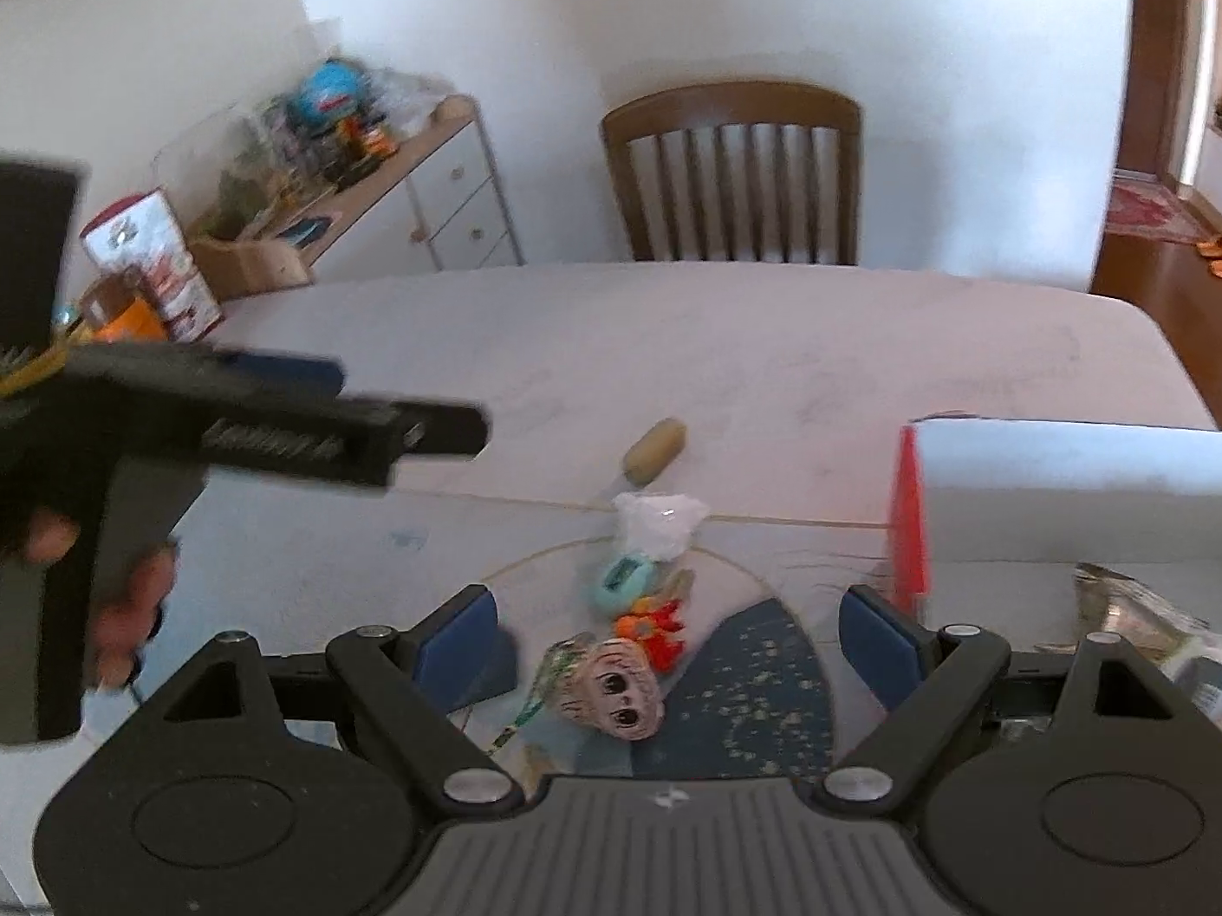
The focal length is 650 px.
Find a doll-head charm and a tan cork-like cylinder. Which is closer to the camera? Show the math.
Doll-head charm: pixel (619, 685), depth ~ 29.8 cm
Tan cork-like cylinder: pixel (653, 447), depth ~ 42.6 cm
Depths: 29.8 < 42.6
Closer to the camera: doll-head charm
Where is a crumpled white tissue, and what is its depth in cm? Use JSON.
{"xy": [659, 520], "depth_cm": 37.6}
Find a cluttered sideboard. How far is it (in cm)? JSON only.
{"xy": [372, 149], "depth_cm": 100.7}
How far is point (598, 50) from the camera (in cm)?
106.2
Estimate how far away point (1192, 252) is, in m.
1.830
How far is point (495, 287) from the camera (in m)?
0.645
